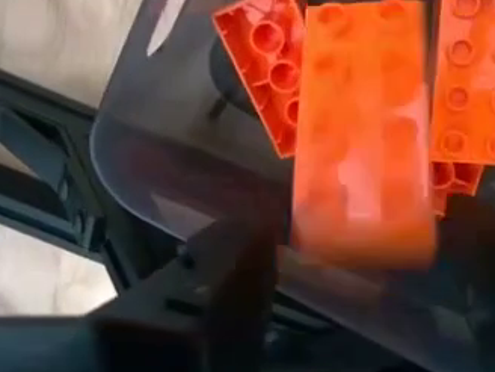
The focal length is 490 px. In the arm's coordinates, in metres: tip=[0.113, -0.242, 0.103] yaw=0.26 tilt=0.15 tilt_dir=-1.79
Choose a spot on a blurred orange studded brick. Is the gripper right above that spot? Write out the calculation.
Blurred orange studded brick: pixel (364, 130)
Where the gripper would land: (356, 219)
Offset right in the picture ≈ 0.001 m
Offset up in the picture ≈ 0.019 m
Picture right, in the arm's axes = (cos(yaw), sin(yaw)) = (cos(0.26), sin(0.26)) = (0.966, 0.257)
Picture up, in the arm's axes = (-sin(yaw), cos(yaw)) = (-0.257, 0.966)
Move = offset right × picture right + offset up × picture up = 0.001 × (0.966, 0.257) + 0.019 × (-0.257, 0.966) = (-0.004, 0.019) m
Target = tip + move = (0.113, -0.242) + (-0.004, 0.019) = (0.109, -0.223) m
Length of the move = √((-0.004)² + 0.019²) = 0.019 m
Lined up (within 0.02 m)? 0.019 < 0.02, so yes
